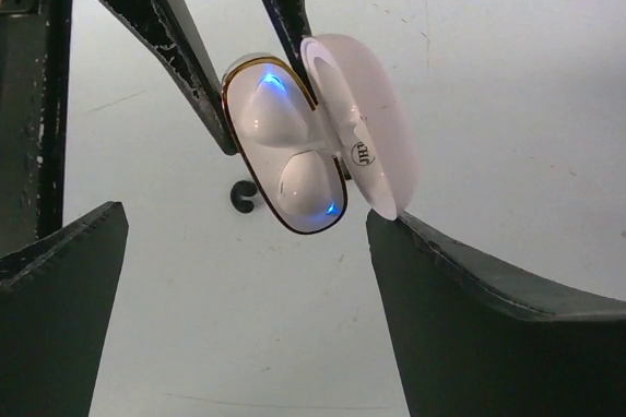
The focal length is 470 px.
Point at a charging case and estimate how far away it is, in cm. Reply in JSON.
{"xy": [339, 132], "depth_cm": 12.1}
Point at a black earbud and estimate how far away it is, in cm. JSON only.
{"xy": [243, 192], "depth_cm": 38.8}
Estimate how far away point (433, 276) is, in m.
0.10
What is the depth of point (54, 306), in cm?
9.4
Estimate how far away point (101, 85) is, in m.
0.42
